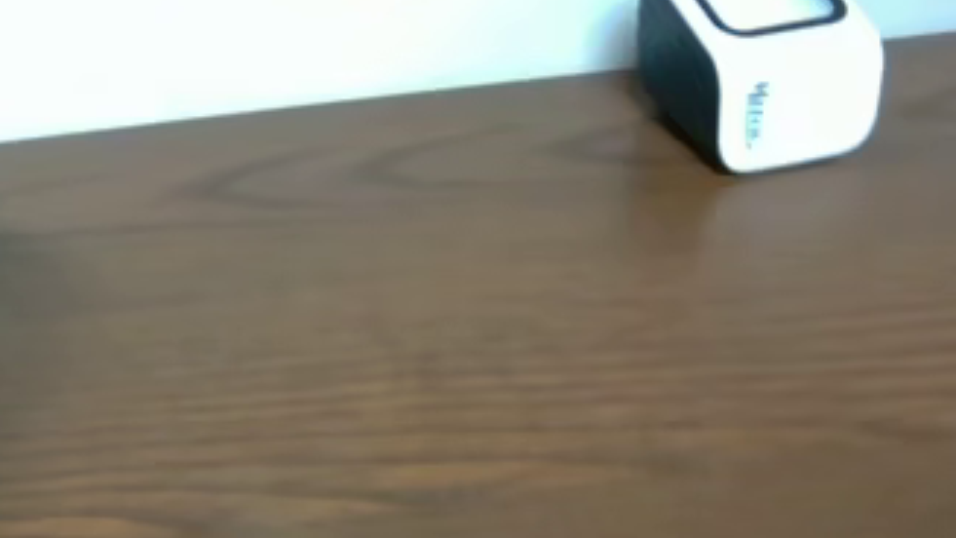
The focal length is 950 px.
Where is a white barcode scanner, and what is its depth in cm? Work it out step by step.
Location: (761, 45)
Endpoints: (638, 49), (881, 49)
Span in pixels = 881 - 638 = 243 px
Physical span ~ 11.9 cm
Distance = focal length * physical span / span in pixels = 950 * 11.9 / 243 = 46.5 cm
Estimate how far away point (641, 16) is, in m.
0.520
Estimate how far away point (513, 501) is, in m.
0.322
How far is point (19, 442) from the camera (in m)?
0.367
